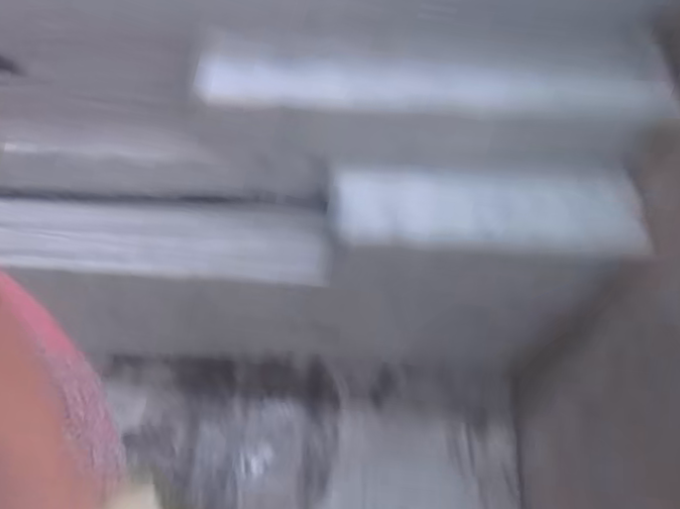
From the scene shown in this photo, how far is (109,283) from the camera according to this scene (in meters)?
0.868

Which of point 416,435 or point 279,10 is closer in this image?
point 279,10

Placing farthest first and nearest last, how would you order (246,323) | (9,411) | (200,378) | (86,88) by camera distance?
(200,378), (246,323), (86,88), (9,411)

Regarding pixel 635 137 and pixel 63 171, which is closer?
pixel 635 137

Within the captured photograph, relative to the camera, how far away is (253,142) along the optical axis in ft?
2.660

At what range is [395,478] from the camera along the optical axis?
1.016 metres

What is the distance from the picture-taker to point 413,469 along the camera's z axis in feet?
3.321

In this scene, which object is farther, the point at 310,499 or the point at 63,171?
the point at 310,499

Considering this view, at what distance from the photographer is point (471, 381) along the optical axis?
1.020m

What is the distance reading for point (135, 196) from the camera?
88.0 centimetres

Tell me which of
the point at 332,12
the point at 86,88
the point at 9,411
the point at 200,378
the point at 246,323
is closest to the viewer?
the point at 9,411

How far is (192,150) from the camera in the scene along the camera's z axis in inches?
32.19

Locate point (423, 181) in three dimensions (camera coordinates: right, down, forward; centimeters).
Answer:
(9.6, -8.4, 77.2)

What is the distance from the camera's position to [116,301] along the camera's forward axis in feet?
2.998

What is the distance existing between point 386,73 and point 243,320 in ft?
1.310

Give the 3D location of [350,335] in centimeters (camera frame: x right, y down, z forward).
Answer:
(1.4, 11.3, 93.6)

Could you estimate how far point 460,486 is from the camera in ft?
3.222

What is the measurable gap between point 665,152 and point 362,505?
2.121 ft

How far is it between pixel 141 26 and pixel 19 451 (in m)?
0.583

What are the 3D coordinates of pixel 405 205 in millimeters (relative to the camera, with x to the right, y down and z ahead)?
(75, -56, 769)

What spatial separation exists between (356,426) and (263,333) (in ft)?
0.740

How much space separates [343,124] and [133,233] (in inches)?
12.21

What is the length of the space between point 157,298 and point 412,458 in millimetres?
451
